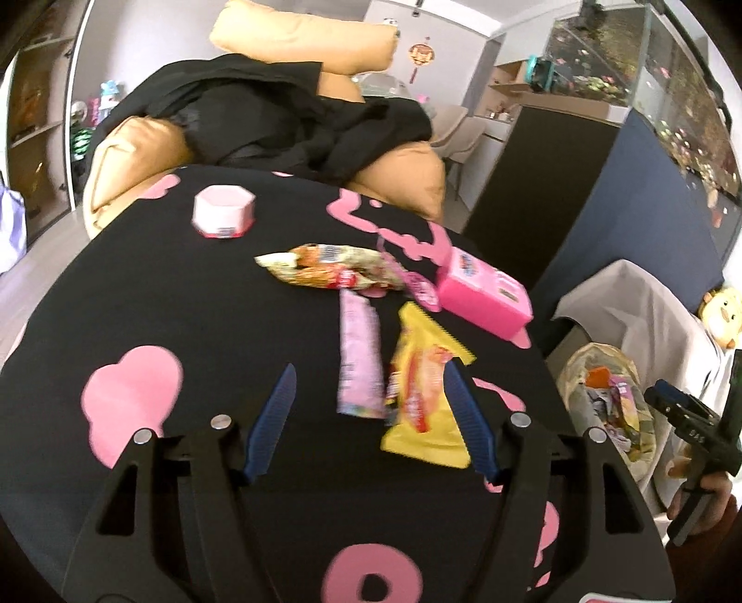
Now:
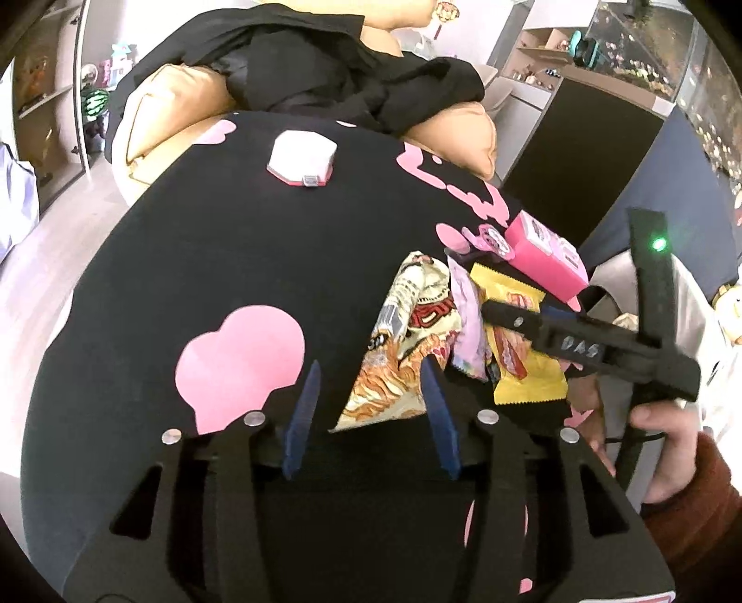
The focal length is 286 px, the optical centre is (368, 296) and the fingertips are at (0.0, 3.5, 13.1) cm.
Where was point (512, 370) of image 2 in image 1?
[415, 420]
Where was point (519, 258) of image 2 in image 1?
[443, 296]
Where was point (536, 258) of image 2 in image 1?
[461, 295]
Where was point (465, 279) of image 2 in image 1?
[362, 316]
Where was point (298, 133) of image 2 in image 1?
[220, 188]
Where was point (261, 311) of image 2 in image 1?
[150, 351]
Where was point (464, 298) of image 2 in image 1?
[356, 337]
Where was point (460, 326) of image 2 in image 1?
[349, 369]
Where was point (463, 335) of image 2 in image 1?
[352, 379]
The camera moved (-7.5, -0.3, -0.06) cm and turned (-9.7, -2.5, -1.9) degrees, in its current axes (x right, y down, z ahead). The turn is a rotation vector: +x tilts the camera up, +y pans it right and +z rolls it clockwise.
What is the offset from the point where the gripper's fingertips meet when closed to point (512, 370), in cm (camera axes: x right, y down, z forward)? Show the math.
In image 1: (415, 420)
Lens distortion: too large to triangulate
Estimated depth ≈ 18.1 cm
Right of the camera ≈ 10.4 cm
Down from the camera ≈ 5.3 cm
Offset = (right, down, depth) − fingertips = (10.4, 5.3, 18.1) − (0.0, 3.5, 13.1) = (10.4, 1.8, 5.0) cm
Between the fingers? no
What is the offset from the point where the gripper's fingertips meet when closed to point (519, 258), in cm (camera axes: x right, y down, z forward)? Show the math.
In image 1: (443, 296)
Lens distortion: too large to triangulate
Estimated depth ≈ 29.2 cm
Right of the camera ≈ 17.3 cm
Down from the camera ≈ -4.4 cm
Offset = (right, down, depth) − fingertips = (17.3, -4.4, 29.2) − (0.0, 3.5, 13.1) = (17.3, -7.9, 16.1) cm
Between the fingers? no
